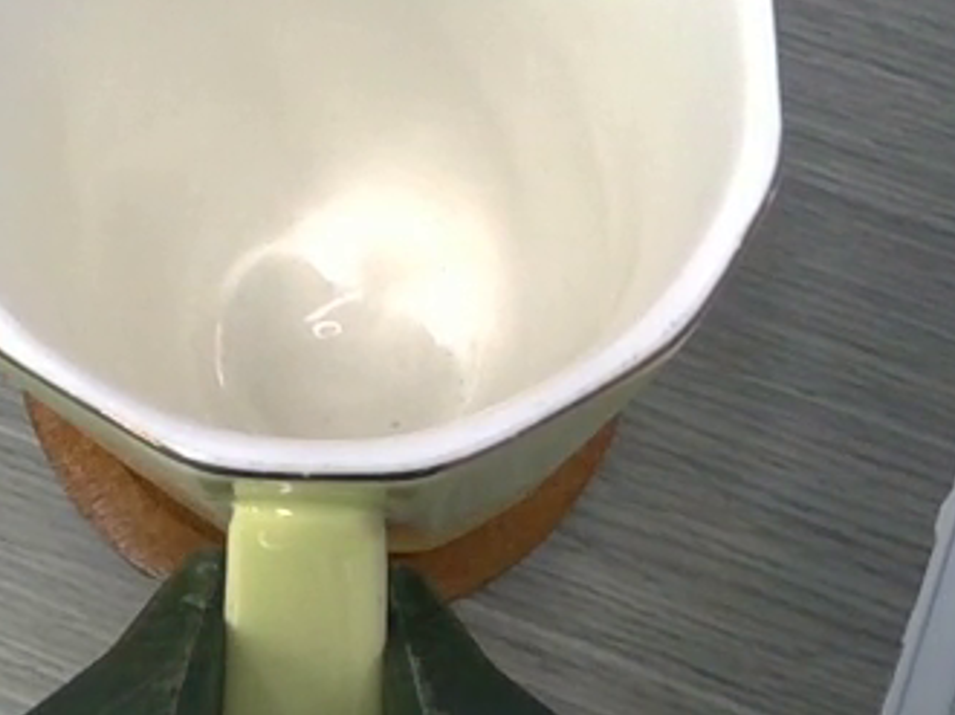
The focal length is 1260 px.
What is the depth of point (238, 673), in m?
0.115
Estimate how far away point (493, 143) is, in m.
0.159
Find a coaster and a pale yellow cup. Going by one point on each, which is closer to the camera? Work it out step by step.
Coaster: at (105, 502), depth ≈ 21.8 cm
Pale yellow cup: at (334, 111), depth ≈ 16.4 cm
Compare the depths: 16.4 < 21.8
Answer: pale yellow cup
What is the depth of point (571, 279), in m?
0.154
